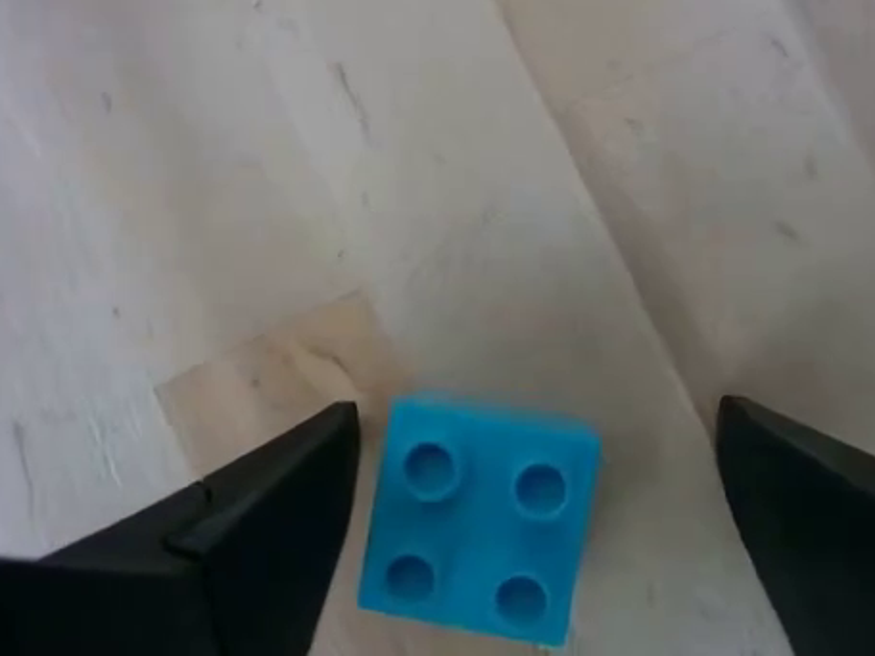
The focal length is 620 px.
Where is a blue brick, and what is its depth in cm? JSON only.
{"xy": [486, 480], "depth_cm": 8.7}
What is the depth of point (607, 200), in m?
0.10
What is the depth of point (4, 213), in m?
0.11
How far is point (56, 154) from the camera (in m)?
0.11
